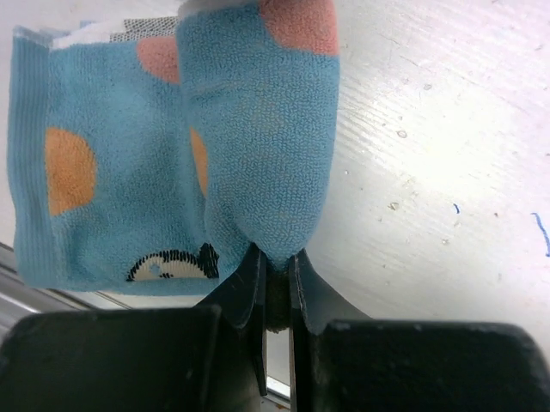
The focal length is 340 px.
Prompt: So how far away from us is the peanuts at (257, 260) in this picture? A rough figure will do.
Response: no peanuts visible

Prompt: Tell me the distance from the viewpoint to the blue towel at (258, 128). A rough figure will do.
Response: approximately 131mm

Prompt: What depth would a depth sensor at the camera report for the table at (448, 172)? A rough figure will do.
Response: approximately 167mm

